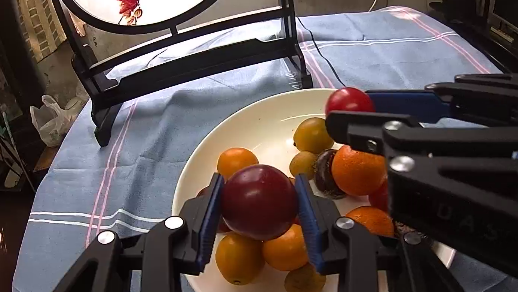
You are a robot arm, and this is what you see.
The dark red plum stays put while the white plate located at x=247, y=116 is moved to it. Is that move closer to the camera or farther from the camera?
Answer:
closer
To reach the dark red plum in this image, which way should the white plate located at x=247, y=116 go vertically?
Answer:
down
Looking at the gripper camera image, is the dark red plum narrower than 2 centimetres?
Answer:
no
